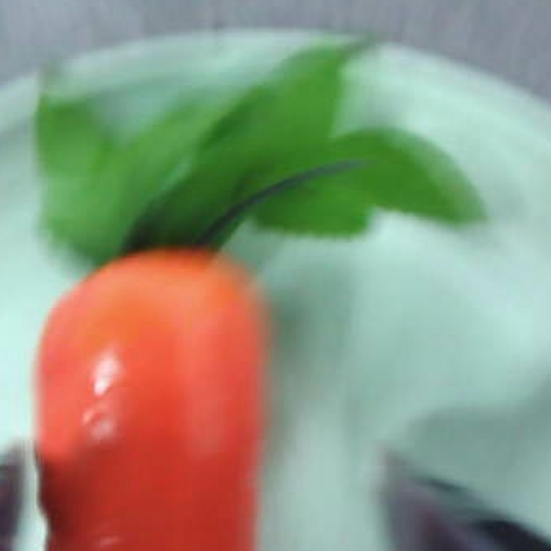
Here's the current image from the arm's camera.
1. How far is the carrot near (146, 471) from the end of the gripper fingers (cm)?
It measures 2.4 cm.
